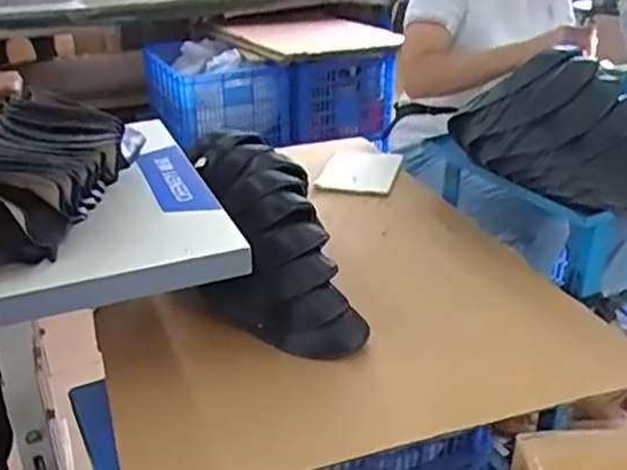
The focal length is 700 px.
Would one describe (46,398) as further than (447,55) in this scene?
No

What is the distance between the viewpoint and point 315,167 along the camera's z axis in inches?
59.15

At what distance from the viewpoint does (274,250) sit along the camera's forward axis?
0.910 meters

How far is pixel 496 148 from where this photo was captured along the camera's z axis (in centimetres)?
111.8

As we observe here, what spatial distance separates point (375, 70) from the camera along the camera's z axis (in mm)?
2388

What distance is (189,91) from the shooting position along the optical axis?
86.33 inches

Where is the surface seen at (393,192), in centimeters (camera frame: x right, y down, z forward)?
(15.1, -8.1, 134.3)

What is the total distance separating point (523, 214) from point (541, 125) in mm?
332

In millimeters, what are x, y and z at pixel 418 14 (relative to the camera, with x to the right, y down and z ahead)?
(208, -437, 1409)

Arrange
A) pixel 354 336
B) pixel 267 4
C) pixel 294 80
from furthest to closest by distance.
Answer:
pixel 267 4 → pixel 294 80 → pixel 354 336

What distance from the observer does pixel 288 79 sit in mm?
2261

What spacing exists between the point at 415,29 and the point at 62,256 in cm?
90.1

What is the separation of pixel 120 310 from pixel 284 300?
22.6 centimetres

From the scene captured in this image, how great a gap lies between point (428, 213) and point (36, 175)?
0.718m

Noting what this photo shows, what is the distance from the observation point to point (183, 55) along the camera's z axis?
8.572 ft

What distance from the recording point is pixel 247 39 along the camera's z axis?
2679 millimetres

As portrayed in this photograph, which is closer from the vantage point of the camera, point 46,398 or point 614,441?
point 614,441

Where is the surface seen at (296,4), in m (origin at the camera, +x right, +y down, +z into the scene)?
(-0.068, -0.911, 2.778)

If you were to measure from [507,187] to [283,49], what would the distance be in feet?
5.324

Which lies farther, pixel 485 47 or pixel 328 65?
pixel 328 65

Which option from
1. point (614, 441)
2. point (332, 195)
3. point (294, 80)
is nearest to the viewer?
point (614, 441)

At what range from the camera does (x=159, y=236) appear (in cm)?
85.1

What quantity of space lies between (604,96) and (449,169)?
366mm
